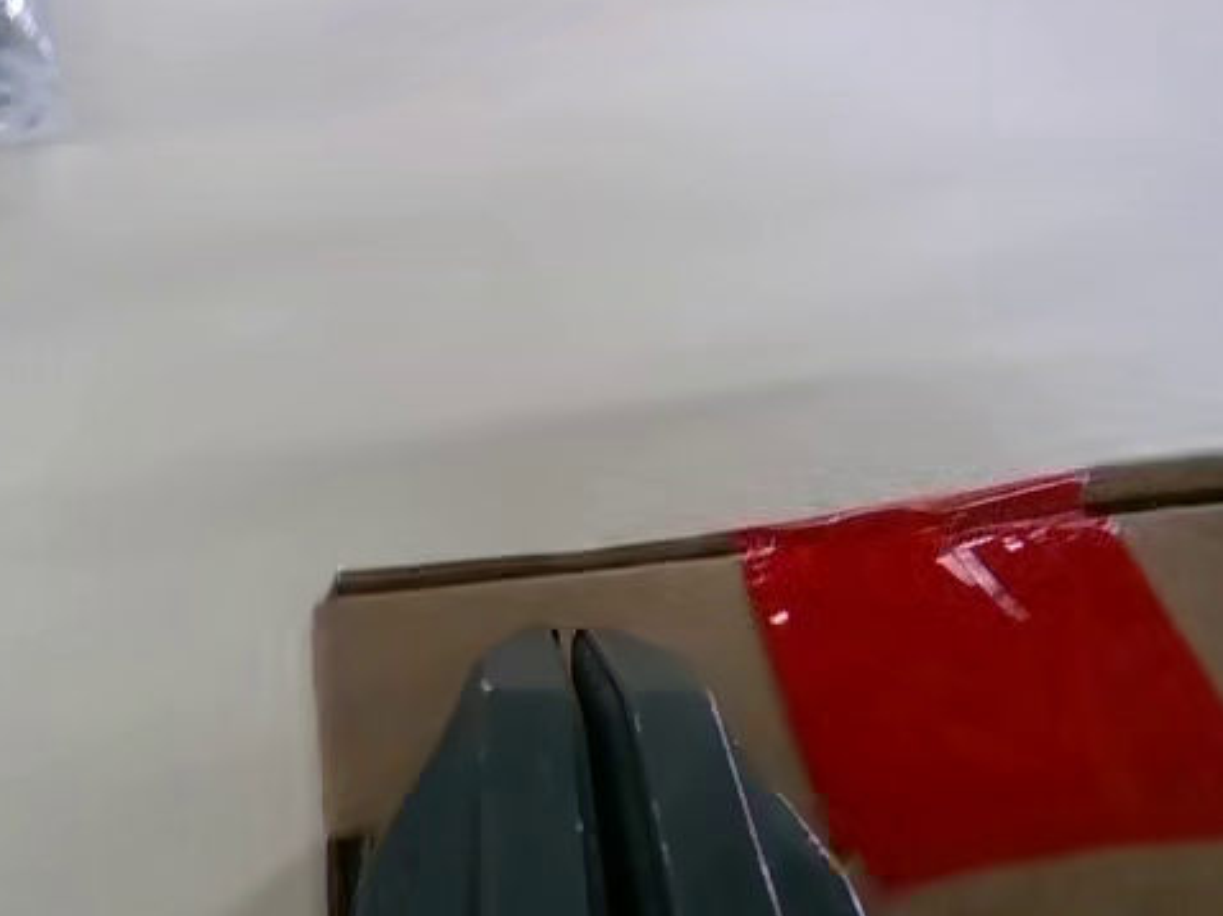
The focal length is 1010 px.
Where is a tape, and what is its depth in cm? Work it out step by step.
Position in the image: (1004, 663)
Edge pixels: (791, 724), (1194, 654)
Size in the image = √((1194 − 791)² + (724 − 654)²) = 409 px
True size ≈ 4.2 cm
Distance from the camera = focal length × true size / size in the image = 1010 × 4.2 / 409 = 10.4 cm
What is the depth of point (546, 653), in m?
0.088
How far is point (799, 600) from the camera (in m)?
0.105
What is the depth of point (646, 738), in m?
0.074
